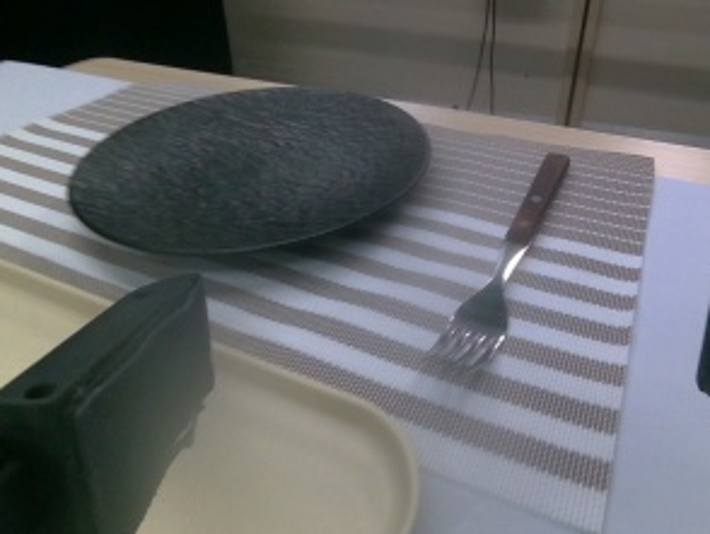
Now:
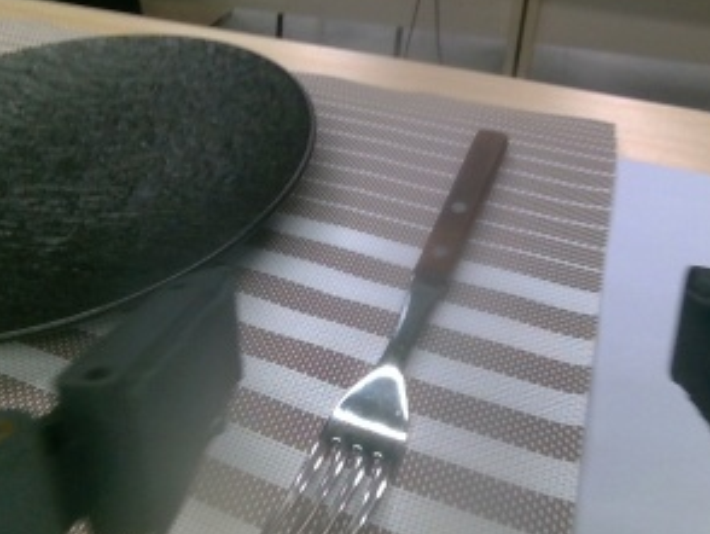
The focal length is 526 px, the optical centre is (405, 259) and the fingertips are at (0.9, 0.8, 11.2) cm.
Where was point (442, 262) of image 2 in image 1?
[526, 230]
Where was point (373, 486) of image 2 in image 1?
[489, 346]
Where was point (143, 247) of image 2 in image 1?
[312, 214]
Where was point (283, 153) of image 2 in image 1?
[407, 161]
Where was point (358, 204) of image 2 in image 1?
[459, 199]
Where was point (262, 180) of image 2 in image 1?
[394, 176]
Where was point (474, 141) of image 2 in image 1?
[544, 160]
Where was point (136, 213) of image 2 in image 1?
[303, 196]
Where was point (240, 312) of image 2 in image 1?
[382, 258]
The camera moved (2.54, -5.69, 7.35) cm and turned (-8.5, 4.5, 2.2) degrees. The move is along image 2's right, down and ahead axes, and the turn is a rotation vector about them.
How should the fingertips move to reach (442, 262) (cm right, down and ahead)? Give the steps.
In image 1: (526, 230)
Lens distortion: small
Without the rotation = (526, 230) rotated by (8.5, -4.5, -2.2) degrees = (482, 148)
Parallax in y = 148 - 262 = -114 px
Pixels from centre = 148 - 259 = -111 px
Depth = (focal length * move down - pixels from centre * move ahead) / parallax = (526 * (-5.69) - (-111) * 7.35) / (-114) = (-2992.94 - (-815.85)) / (-114) = -2177.09 / (-114) = 19.1 cm
Right of the camera = (x - centre x) * depth / focal length = (442 - 405) * 19.1 / 526 = 1.3 cm
Down from the camera = (y - centre y) * depth / focal length = (262 - 259) * 19.1 / 526 = 0.1 cm
Offset = (right, down, depth) - fingertips = (1.3, 0.1, 19.1) - (0.9, 0.8, 11.2) = (0.4, -0.7, 7.9) cm
Between the fingers? no
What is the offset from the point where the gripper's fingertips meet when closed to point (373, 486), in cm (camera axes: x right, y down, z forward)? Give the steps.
In image 1: (489, 346)
Lens distortion: small
Without the rotation = (489, 346) rotated by (8.5, -4.5, -2.2) degrees = (448, 264)
Parallax in y = 264 - 486 = -222 px
Pixels from centre = 264 - 259 = 5 px
Depth = (focal length * move down - pixels from centre * move ahead) / parallax = (526 * (-5.69) - 5 * 7.35) / (-222) = (-2992.94 - 36.75) / (-222) = -3029.69 / (-222) = 13.6 cm
Right of the camera = (x - centre x) * depth / focal length = (373 - 405) * 13.6 / 526 = -0.8 cm
Down from the camera = (y - centre y) * depth / focal length = (486 - 259) * 13.6 / 526 = 5.9 cm
Offset = (right, down, depth) - fingertips = (-0.8, 5.9, 13.6) - (0.9, 0.8, 11.2) = (-1.7, 5.1, 2.4) cm
Between the fingers? no
